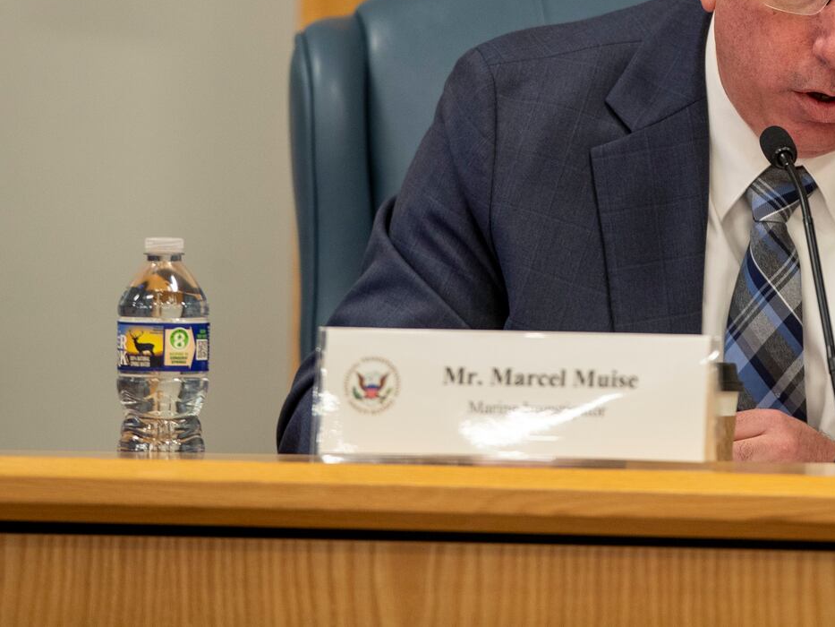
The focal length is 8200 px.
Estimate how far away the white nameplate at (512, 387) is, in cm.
535.6
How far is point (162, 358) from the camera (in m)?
5.96
